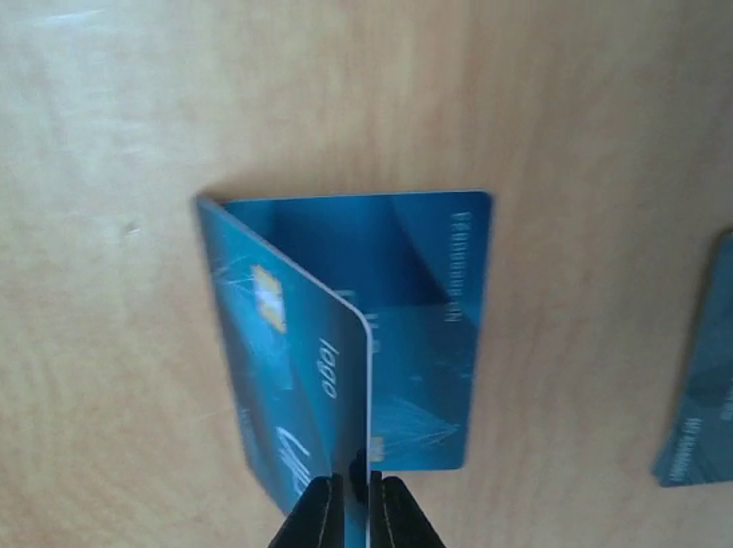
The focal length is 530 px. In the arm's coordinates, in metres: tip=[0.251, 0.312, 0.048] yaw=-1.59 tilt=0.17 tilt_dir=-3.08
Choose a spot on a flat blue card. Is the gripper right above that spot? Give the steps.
Flat blue card: at (430, 320)
Where the gripper would land: (356, 502)
Gap right in the picture ≈ 0.018 m
Gap up in the picture ≈ 0.013 m
Picture right, in the arm's axes = (cos(yaw), sin(yaw)) = (cos(-1.59), sin(-1.59)) = (-0.019, -1.000)
Picture up, in the arm's axes = (-sin(yaw), cos(yaw)) = (1.000, -0.019)
Move = gap right × picture right + gap up × picture up = 0.018 × (-0.019, -1.000) + 0.013 × (1.000, -0.019) = (0.013, -0.018) m
New position = tip + move = (0.251, 0.312) + (0.013, -0.018) = (0.264, 0.294) m
Length of the move = √(0.013² + (-0.018)²) = 0.022 m
Lined up (within 0.02 m)? 0.022 ≥ 0.02, so no
